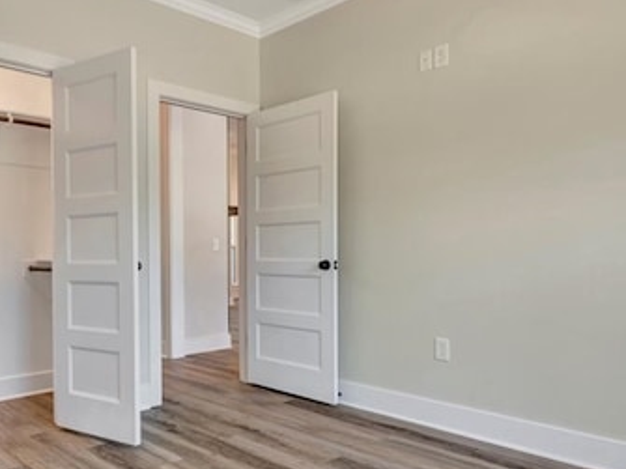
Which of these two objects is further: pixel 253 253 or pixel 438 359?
pixel 253 253

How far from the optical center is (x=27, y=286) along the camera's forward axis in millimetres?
3447

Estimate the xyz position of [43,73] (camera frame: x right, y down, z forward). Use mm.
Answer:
(-1601, -953, 2862)

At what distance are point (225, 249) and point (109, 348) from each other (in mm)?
2795

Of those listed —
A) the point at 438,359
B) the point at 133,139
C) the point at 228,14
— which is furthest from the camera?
the point at 228,14

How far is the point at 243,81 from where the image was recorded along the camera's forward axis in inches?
158

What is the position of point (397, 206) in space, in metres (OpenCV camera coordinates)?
(0.48, -0.17, 3.38)

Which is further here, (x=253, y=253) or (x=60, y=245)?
(x=253, y=253)

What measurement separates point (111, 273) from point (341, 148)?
5.91 ft

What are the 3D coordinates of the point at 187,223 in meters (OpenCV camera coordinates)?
(-1.30, -0.11, 5.10)

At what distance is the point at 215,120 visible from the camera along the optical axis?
5401mm

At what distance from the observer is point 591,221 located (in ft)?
8.94

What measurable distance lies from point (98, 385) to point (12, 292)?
1235 millimetres

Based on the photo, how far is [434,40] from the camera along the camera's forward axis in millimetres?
3228

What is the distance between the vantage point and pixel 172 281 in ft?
15.9

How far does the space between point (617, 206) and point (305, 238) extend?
5.66 ft

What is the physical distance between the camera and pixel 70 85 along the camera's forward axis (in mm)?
2838

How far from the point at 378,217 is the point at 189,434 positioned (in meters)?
1.77

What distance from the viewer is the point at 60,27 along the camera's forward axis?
9.55ft

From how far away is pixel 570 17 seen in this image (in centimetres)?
279

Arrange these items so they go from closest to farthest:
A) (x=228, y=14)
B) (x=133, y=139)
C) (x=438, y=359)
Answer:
(x=133, y=139), (x=438, y=359), (x=228, y=14)

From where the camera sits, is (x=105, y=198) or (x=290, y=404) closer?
(x=105, y=198)

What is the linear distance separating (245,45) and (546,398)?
122 inches
